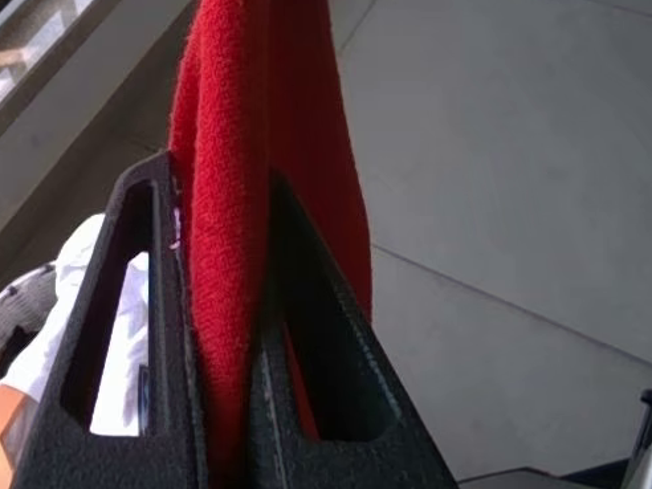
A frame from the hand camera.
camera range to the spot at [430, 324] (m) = 1.2
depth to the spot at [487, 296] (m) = 1.2
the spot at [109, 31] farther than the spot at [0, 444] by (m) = 0.5
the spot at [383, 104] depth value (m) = 1.4
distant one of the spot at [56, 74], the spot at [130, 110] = spot at [130, 110]
